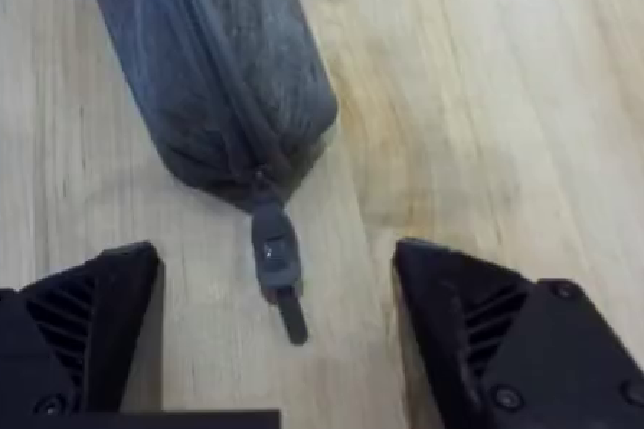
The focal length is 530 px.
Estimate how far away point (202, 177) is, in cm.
21.5
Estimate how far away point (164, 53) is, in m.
0.167
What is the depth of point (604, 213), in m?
0.229
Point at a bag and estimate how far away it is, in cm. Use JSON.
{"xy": [226, 75], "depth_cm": 15.9}
